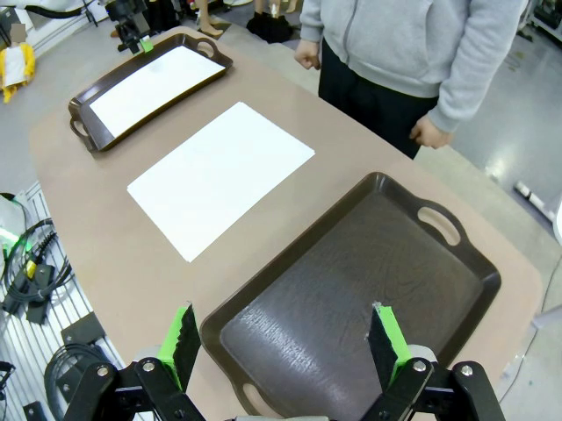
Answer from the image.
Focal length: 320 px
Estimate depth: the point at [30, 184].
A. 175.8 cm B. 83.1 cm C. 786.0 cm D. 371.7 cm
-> A
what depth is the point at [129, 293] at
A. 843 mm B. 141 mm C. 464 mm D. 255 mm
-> C
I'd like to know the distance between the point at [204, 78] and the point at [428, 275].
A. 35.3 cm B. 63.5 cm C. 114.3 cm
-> B
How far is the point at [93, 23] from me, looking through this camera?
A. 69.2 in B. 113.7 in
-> B
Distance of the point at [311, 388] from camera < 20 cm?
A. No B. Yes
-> A
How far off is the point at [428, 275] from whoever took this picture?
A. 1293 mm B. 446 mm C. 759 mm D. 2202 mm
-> B
